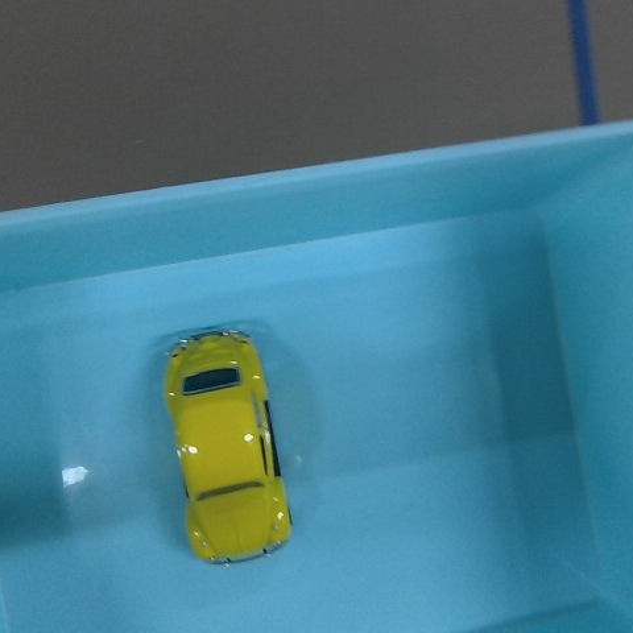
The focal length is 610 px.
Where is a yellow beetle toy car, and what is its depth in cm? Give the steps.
Location: (218, 394)
Opposite edges: (203, 334), (245, 558)
Apparent size = sqrt((245 - 203)^2 + (558 - 334)^2) = 228 px
True size ≈ 10.4 cm
Distance from the camera = focal length * true size / apparent size = 610 * 10.4 / 228 = 27.8 cm
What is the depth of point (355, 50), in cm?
32.4
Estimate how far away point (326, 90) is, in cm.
32.2
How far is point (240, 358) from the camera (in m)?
0.279
